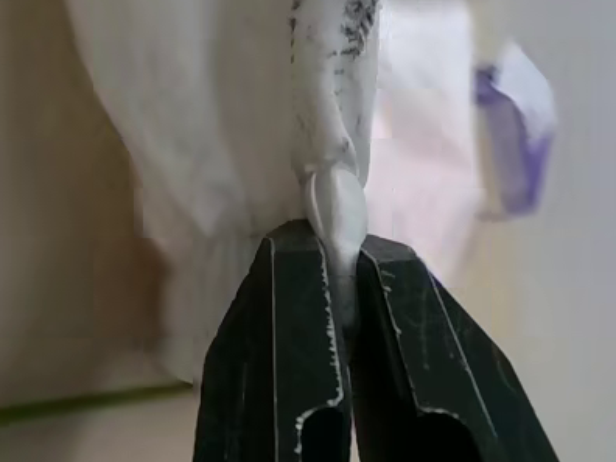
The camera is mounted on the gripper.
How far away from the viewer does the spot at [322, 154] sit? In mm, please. Roughly 80 mm
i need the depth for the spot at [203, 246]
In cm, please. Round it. Roughly 10 cm
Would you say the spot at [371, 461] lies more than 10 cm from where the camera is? Nope
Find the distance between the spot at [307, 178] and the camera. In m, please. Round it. Roughly 0.08 m
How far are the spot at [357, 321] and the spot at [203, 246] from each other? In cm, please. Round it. Roughly 4 cm
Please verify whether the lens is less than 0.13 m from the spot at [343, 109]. Yep
